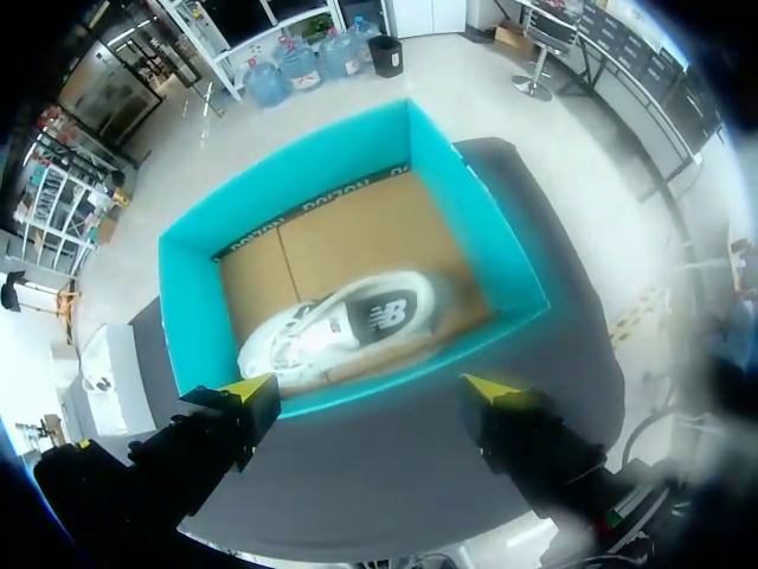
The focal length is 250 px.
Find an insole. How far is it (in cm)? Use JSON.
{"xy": [377, 317], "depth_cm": 29.5}
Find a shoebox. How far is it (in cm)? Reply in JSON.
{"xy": [380, 196], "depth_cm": 38.2}
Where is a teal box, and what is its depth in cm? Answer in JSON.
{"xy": [393, 135], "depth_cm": 29.7}
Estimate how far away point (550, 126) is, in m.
1.149
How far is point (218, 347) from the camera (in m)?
0.326
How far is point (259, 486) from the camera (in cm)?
32.8
